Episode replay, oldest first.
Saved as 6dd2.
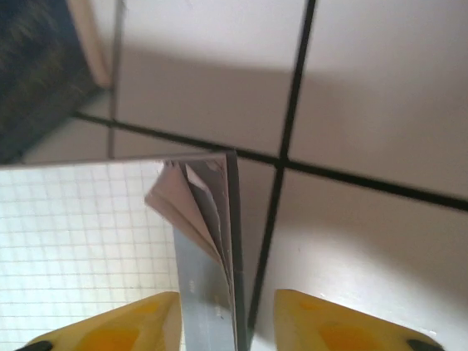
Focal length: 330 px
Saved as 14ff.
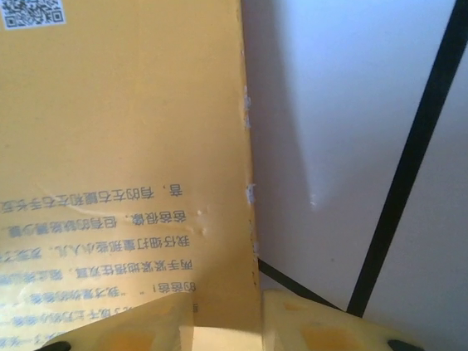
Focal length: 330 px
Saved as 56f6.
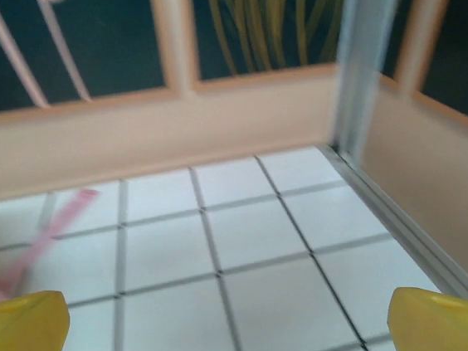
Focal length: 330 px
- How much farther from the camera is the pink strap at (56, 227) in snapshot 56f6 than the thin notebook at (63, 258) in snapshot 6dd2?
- 307 mm.
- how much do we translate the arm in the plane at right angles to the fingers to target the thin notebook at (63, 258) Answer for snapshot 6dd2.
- Left 48 mm and up 11 mm.
